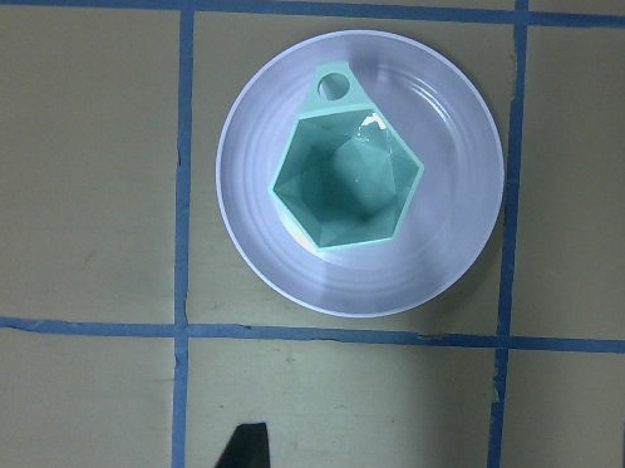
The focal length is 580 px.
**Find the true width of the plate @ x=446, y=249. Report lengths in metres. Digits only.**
0.202

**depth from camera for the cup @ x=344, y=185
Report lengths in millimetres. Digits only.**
428

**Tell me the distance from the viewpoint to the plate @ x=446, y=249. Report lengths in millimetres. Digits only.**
425

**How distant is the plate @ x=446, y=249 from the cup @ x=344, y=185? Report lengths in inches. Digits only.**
3.5

